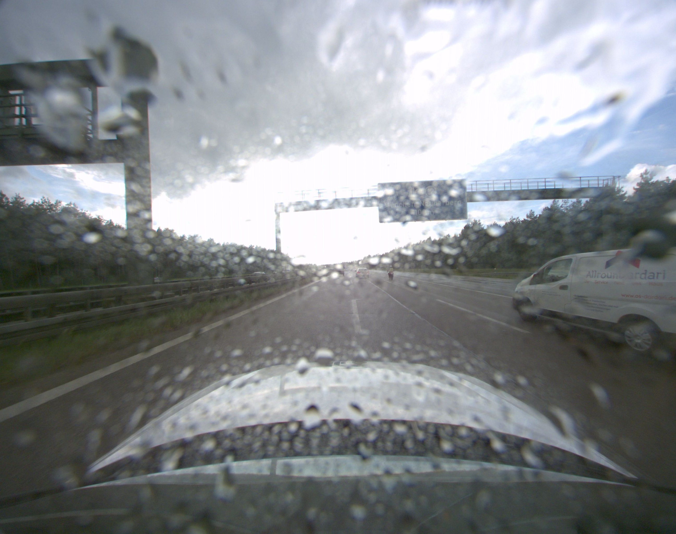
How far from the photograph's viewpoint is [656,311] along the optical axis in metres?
4.02

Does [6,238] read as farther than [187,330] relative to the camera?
Yes

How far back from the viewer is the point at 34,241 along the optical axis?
37.3 m

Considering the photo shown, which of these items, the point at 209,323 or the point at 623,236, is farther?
the point at 623,236

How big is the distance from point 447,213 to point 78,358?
2333 centimetres

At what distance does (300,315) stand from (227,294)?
3.98m

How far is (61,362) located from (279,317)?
4640 mm

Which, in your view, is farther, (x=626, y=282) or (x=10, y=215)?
(x=10, y=215)

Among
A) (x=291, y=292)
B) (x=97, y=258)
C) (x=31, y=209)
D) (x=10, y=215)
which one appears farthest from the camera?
(x=97, y=258)

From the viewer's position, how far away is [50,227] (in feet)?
129

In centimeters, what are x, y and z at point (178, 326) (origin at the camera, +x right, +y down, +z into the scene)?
(-434, 158, 667)

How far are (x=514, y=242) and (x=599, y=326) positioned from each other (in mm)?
46303

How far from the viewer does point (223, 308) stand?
9113 mm

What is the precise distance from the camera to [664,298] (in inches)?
153

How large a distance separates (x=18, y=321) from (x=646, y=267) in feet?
32.9

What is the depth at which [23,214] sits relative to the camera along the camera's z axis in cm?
3789

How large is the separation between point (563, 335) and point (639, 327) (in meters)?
1.33

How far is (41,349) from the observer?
4.03 metres

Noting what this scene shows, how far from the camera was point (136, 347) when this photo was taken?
5.13 m

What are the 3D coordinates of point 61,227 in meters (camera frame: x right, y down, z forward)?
(-44.90, -6.01, 40.42)

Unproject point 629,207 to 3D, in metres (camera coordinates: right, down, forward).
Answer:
(32.39, -6.44, 28.53)

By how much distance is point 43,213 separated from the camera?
38828 mm

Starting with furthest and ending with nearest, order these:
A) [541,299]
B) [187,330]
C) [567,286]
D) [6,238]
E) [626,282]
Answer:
1. [6,238]
2. [187,330]
3. [541,299]
4. [567,286]
5. [626,282]
